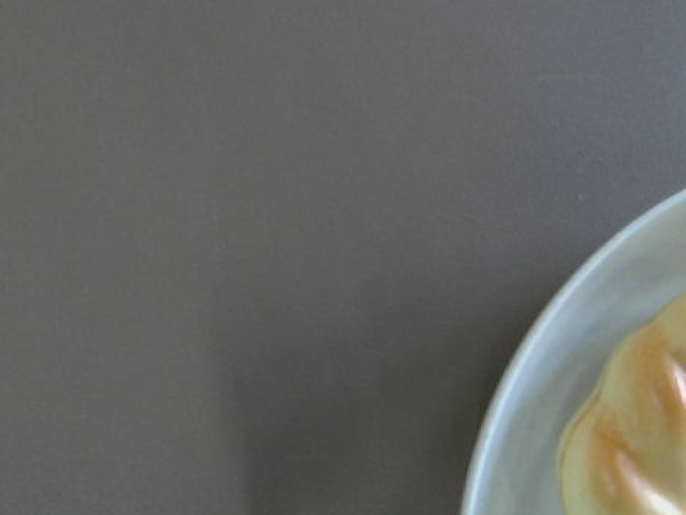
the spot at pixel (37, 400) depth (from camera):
177 millimeters
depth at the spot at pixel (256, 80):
189 millimeters
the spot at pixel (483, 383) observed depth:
190 millimeters
